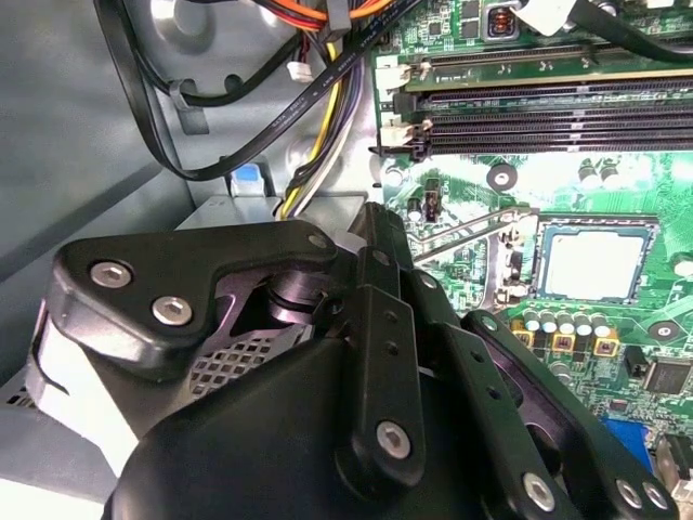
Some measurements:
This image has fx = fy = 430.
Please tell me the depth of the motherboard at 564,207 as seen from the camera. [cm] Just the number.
17.4
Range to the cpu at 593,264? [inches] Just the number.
6.9
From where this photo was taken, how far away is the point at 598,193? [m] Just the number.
0.166
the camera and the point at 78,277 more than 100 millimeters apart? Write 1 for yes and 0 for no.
0
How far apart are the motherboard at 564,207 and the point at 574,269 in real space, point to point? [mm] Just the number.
27
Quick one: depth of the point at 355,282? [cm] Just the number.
10.9
